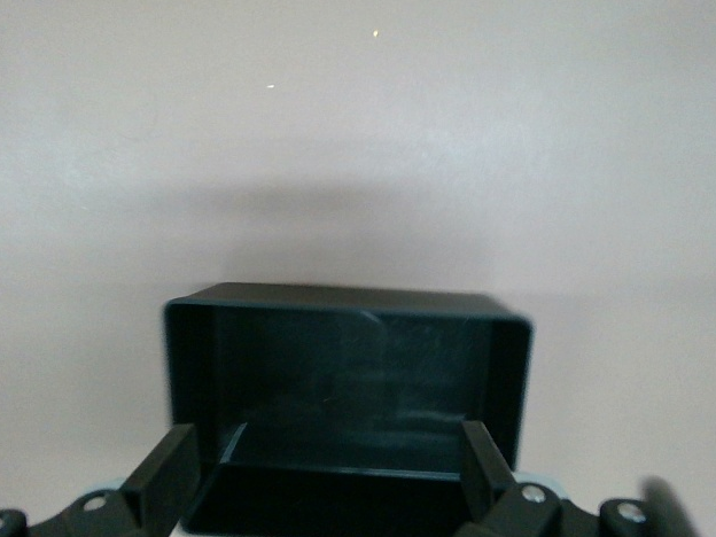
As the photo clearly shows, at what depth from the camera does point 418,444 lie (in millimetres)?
489

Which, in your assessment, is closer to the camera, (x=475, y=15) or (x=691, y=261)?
(x=475, y=15)

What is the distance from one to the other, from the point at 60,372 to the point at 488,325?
0.502m

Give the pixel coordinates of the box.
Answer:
(333, 295)

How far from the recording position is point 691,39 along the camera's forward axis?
414 millimetres

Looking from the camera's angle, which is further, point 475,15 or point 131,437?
point 131,437

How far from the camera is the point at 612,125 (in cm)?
43.3

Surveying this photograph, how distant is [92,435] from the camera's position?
1.782 feet

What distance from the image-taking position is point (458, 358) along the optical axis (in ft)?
1.539

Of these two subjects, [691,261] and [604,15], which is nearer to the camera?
[604,15]

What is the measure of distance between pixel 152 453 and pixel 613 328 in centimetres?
48.0

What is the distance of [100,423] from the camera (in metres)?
0.539

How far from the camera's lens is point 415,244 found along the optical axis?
469mm

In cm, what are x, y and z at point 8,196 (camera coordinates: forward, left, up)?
(48.9, 38.8, 8.0)

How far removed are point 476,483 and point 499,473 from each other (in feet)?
0.048

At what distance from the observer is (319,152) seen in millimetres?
457

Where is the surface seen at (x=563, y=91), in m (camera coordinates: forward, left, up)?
(0.429, -0.201, 0.173)

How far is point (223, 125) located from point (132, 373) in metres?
0.307
